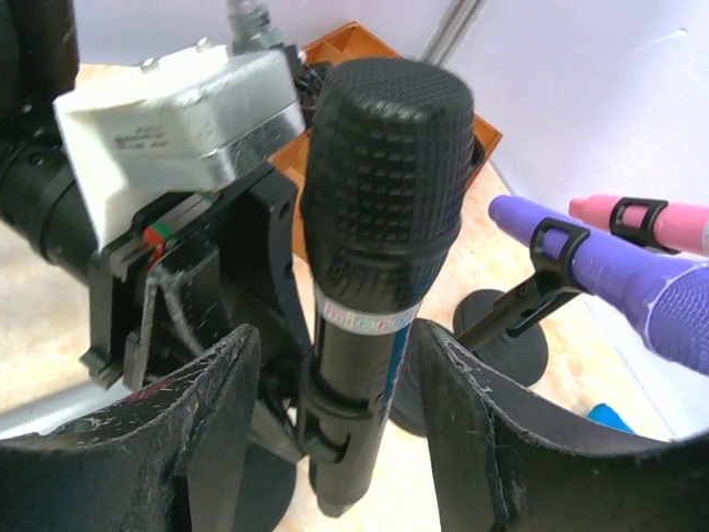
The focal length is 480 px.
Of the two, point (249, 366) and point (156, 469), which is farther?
point (249, 366)

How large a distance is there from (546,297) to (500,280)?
0.830 ft

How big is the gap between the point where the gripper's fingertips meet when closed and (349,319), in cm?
0.9

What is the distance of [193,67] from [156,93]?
1.5cm

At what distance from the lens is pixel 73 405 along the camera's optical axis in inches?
11.73

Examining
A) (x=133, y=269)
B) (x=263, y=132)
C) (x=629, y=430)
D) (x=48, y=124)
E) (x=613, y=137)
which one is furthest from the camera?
(x=613, y=137)

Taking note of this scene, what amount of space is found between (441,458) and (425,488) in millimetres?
315

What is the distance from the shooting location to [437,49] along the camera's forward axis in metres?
0.76

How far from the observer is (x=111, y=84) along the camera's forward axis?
0.405 ft

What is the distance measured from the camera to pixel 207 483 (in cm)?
9.3

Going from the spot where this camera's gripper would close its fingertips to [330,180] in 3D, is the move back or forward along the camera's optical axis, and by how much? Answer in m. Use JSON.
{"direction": "back", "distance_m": 0.034}

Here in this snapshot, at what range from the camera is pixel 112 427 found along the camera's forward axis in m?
0.07

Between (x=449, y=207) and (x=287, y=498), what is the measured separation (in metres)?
0.30

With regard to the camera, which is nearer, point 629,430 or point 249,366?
point 249,366

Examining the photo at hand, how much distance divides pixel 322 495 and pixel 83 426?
6.70 inches

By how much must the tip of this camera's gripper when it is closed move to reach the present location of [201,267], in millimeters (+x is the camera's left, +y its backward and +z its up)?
(45, -6, 21)

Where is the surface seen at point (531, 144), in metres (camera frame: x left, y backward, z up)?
(-0.249, -0.676, 0.171)

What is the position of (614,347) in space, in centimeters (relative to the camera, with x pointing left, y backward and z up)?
(-32.1, -58.9, -10.1)

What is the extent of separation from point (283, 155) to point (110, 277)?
361 millimetres

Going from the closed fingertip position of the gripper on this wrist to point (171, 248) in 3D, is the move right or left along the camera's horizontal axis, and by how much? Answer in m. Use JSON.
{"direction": "left", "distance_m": 0.054}

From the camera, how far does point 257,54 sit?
0.425 feet

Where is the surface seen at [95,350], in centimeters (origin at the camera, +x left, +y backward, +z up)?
(10.8, -19.7, -3.5)

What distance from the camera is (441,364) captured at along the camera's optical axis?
115mm

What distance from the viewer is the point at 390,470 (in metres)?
0.39

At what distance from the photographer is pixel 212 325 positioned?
17.2cm

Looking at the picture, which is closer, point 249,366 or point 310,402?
point 249,366

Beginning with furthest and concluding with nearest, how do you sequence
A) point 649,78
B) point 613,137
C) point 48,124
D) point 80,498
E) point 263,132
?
point 613,137 → point 649,78 → point 48,124 → point 263,132 → point 80,498
